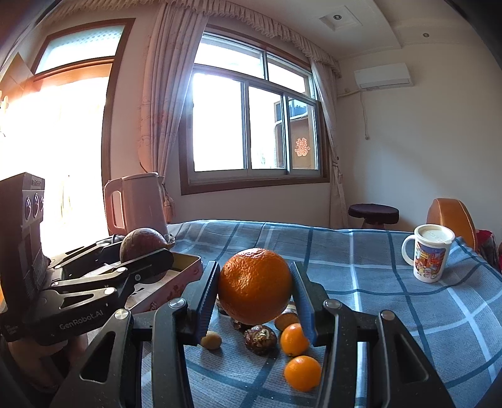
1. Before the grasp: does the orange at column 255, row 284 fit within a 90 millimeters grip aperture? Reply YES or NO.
YES.
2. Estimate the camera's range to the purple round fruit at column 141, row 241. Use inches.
It's about 5.6 inches away.
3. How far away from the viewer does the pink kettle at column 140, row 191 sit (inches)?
I'd say 18.6 inches.
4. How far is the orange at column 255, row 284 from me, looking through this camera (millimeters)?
Approximately 96 millimeters.
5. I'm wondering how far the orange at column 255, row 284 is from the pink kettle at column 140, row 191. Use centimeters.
The distance is about 50.3 centimeters.
